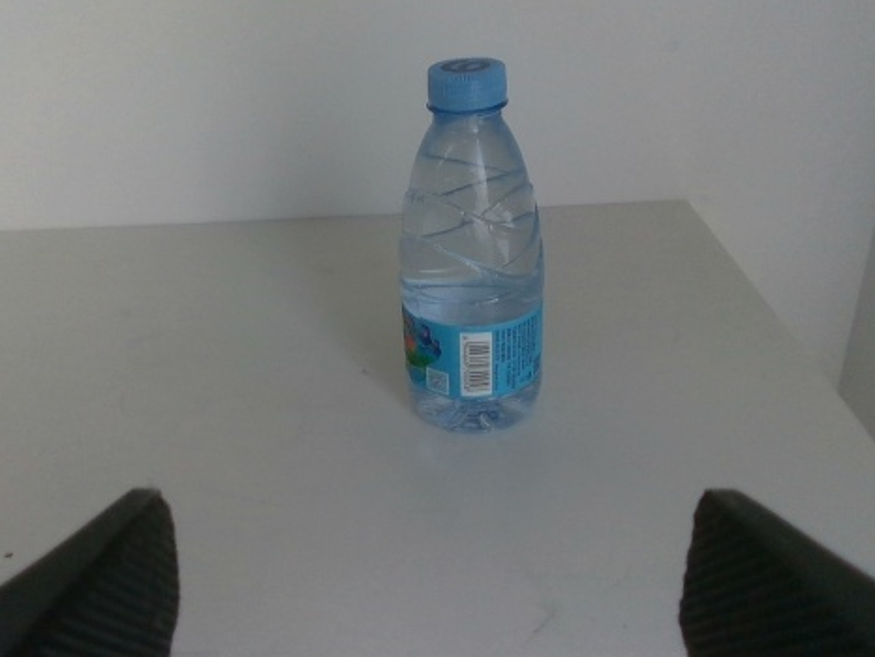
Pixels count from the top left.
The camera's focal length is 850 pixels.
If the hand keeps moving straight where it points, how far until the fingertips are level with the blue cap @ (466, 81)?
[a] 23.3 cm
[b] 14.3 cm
[a] 23.3 cm

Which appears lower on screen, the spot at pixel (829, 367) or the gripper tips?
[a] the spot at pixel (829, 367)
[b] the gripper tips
[b] the gripper tips

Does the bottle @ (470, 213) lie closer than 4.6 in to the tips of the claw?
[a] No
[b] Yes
[a] No

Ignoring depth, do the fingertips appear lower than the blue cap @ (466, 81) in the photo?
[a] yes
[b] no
[a] yes

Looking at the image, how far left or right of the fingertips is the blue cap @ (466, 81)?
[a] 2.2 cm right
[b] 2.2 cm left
[a] 2.2 cm right

